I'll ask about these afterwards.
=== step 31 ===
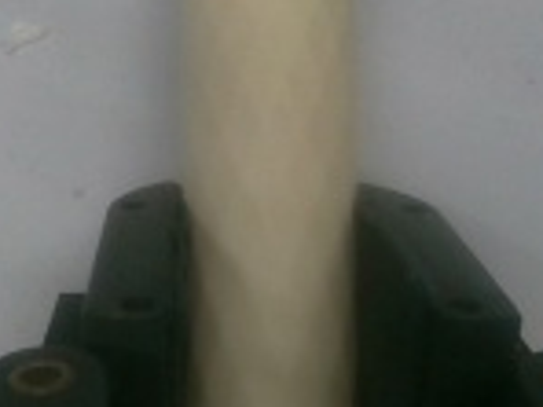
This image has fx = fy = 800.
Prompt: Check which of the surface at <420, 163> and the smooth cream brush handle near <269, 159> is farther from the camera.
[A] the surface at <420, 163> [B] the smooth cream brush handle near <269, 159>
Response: [A] the surface at <420, 163>

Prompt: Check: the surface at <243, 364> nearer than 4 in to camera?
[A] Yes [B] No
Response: [A] Yes

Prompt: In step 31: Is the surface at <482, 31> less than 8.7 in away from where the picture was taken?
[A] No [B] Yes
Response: [B] Yes

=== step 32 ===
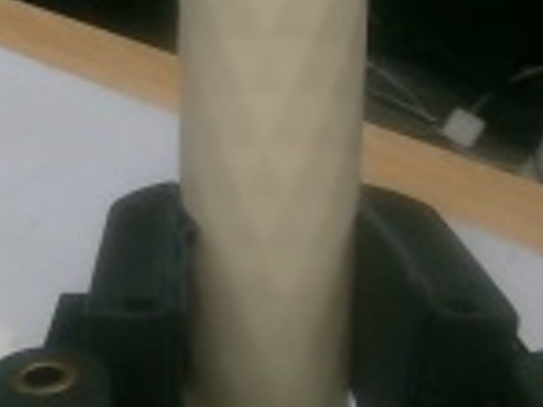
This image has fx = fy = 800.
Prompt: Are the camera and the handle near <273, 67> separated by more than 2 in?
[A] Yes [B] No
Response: [A] Yes

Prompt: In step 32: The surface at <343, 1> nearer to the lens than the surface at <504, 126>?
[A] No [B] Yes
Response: [B] Yes

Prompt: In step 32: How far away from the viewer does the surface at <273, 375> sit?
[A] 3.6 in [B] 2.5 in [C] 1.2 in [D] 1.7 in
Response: [A] 3.6 in

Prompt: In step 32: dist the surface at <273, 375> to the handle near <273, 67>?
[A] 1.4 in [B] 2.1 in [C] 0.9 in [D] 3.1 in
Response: [A] 1.4 in

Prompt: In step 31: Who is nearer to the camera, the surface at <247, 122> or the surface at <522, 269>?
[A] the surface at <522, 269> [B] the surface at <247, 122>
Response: [B] the surface at <247, 122>

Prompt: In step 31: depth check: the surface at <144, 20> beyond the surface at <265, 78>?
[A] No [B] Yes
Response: [B] Yes

